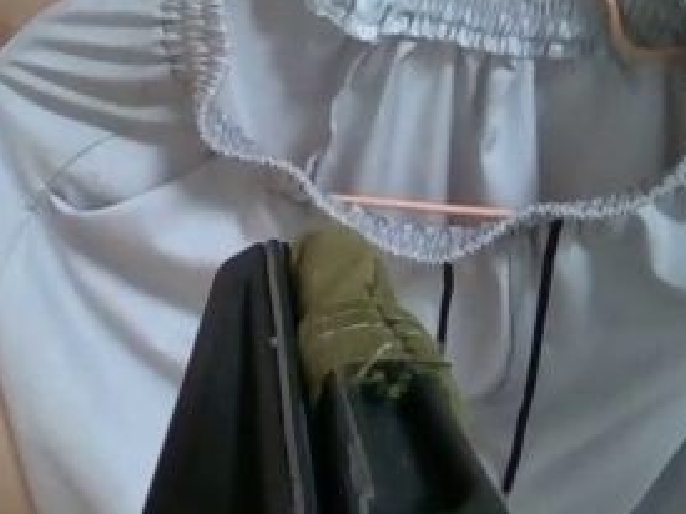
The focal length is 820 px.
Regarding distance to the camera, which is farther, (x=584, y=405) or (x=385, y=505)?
(x=584, y=405)

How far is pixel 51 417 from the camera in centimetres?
47.7

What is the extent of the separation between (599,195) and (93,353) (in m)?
0.29

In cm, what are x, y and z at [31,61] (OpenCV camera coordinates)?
(-15.9, -10.0, 40.5)

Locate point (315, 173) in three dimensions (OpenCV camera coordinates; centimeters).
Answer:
(-1.6, -4.2, 41.9)

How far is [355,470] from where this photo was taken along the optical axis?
0.287ft

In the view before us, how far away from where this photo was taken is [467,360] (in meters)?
0.41

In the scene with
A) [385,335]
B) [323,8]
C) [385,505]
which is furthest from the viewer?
[323,8]

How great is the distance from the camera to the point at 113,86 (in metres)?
0.40

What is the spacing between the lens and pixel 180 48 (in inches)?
14.42

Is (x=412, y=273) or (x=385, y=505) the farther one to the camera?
(x=412, y=273)

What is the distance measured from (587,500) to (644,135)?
198mm

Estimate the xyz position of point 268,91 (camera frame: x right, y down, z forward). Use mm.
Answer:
(-39, -81, 406)

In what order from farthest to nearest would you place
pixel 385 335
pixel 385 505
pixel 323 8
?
1. pixel 323 8
2. pixel 385 335
3. pixel 385 505

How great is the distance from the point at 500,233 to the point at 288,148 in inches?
4.58

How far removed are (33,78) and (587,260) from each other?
28.6 centimetres

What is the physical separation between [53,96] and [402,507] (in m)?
0.38

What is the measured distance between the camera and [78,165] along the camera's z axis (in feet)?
1.41

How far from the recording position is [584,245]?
0.39 metres

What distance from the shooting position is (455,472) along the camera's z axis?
90 millimetres

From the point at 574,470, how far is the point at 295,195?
0.668 ft

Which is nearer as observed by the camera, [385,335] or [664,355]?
[385,335]

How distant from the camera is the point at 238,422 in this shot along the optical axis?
9.3 cm
